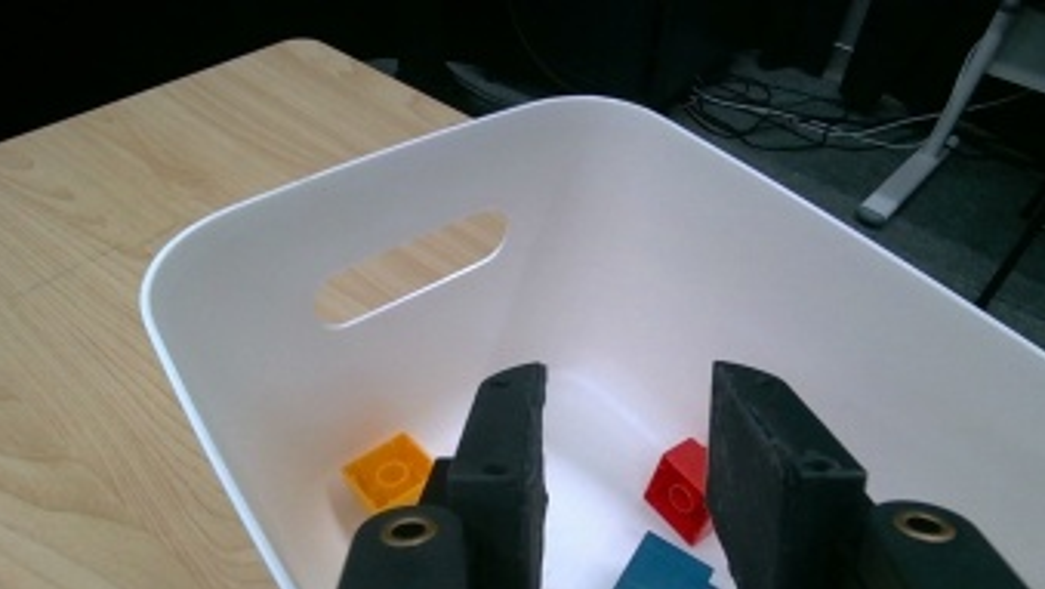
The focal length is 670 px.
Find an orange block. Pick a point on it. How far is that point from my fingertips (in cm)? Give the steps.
Where the fingertips would meet: at (624, 421), depth ≈ 11.2 cm
Orange block: at (383, 473), depth ≈ 27.5 cm
Ahead = object depth - fingertip depth = 27.5 - 11.2 = 16.3 cm
Right of the fingertips ≈ -8.6 cm
Down from the fingertips ≈ 3.3 cm
Total distance = sqrt(ahead^2 + right^2 + down^2) = sqrt(16.3^2 + (-8.6)^2 + 3.3^2) = 18.7 cm
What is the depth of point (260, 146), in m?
0.461
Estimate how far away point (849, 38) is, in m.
1.863
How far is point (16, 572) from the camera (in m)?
0.264
